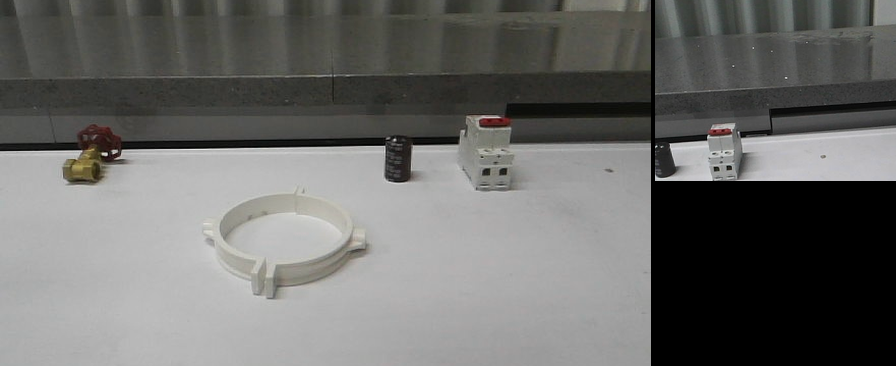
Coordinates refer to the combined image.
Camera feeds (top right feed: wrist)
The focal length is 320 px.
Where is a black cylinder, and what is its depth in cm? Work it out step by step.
Position in the image: (661, 161)
Edge pixels: (657, 142), (667, 177)
Apparent span = √((667 − 657)² + (177 − 142)²) = 36 px
Actual span ≈ 5.4 cm
Distance = focal length × actual span ÷ apparent span = 320 × 5.4 ÷ 36 = 48.0 cm
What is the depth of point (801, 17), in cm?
106.1
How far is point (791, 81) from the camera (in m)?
0.563
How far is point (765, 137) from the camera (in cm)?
58.8
